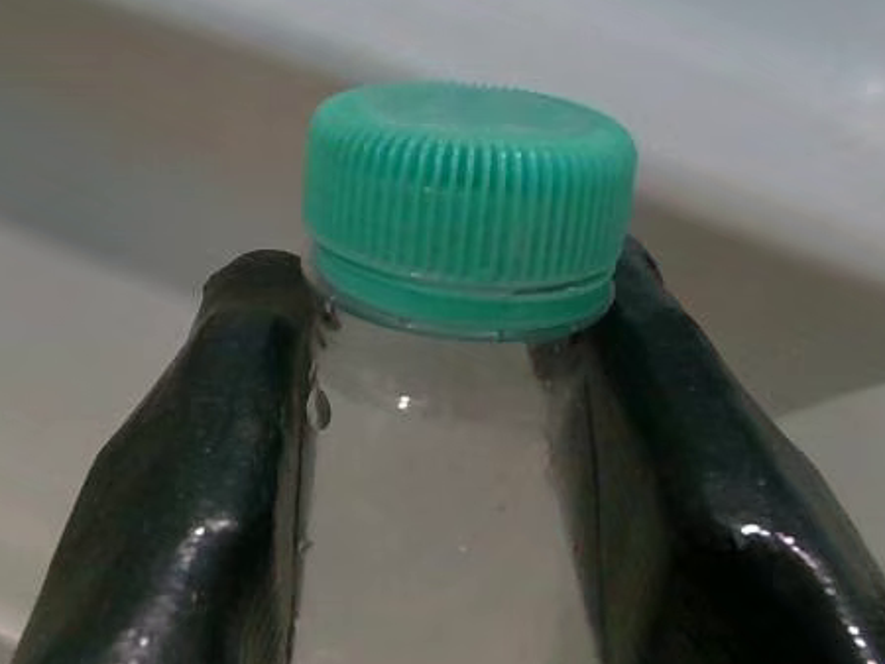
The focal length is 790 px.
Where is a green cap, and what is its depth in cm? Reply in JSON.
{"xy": [467, 209], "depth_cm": 6.4}
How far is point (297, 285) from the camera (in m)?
0.08
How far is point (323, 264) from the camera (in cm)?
7.4
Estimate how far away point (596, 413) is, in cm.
7.2
